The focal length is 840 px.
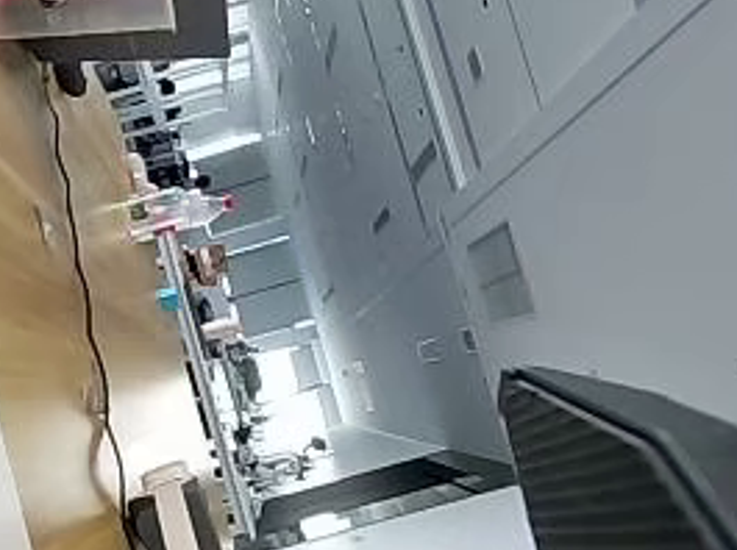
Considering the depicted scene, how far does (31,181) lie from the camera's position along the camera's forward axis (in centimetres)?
74.0

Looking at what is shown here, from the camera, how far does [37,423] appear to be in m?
0.536

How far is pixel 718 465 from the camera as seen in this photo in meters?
0.074

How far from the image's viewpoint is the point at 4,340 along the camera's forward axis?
1.675ft

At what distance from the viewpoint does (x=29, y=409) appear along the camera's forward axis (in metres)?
0.522
